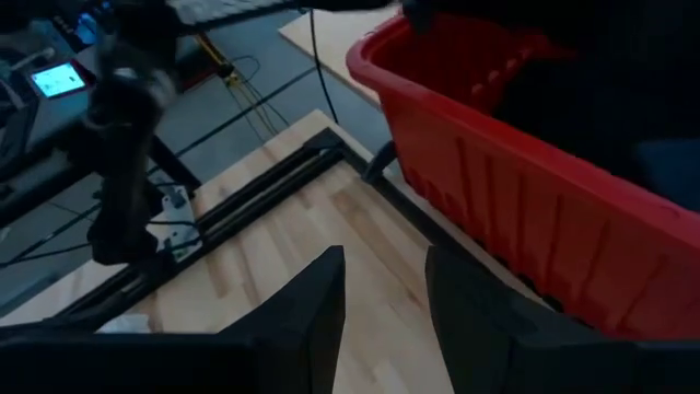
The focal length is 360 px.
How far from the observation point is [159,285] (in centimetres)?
58.8

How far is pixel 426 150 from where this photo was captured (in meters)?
0.370

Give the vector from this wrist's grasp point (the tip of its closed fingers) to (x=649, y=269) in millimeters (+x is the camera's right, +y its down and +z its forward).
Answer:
(165, 23, 95)

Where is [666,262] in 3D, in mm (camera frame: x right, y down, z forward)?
(171, 34, 188)

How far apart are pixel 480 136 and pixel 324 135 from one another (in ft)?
1.498

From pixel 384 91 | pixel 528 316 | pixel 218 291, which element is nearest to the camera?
pixel 528 316

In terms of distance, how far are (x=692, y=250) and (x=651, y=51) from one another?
0.391 ft

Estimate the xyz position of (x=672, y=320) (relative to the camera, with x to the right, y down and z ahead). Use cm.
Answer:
(20.2, 7.6, 21.9)

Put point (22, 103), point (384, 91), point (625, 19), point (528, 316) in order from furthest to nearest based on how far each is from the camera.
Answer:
point (22, 103)
point (384, 91)
point (625, 19)
point (528, 316)

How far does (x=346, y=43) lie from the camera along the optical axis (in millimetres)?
817

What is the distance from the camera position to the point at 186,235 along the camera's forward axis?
0.609m

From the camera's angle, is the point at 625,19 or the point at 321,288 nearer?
the point at 321,288

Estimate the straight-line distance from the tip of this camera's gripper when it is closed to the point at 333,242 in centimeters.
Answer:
42.3

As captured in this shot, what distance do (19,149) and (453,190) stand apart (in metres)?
1.073

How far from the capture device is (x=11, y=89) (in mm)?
1063

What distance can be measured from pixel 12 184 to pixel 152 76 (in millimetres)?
895

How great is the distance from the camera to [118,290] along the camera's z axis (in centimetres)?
59.9

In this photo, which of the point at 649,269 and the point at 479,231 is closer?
the point at 649,269

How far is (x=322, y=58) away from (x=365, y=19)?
0.164m

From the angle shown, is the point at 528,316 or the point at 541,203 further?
the point at 541,203

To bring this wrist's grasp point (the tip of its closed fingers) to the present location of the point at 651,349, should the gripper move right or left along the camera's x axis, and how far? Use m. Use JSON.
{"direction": "right", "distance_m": 0.020}

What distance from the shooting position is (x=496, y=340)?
0.210ft

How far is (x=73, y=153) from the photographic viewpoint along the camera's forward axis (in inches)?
34.42

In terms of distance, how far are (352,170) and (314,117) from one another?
0.641ft

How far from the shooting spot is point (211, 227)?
62.5 centimetres

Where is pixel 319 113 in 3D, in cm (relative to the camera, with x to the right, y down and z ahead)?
(-6.3, -18.2, 75.0)

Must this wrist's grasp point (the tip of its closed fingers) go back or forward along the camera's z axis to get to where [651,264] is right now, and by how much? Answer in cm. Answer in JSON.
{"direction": "forward", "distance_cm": 9.1}
